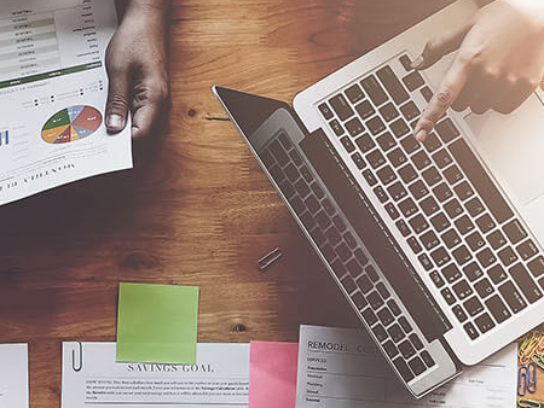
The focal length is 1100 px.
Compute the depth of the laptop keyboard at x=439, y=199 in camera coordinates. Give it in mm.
approximately 1036 mm
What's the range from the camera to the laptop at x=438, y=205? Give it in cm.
approximately 103.4 cm
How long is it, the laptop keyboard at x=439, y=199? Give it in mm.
approximately 262 mm
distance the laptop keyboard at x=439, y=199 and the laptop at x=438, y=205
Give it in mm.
approximately 7 mm
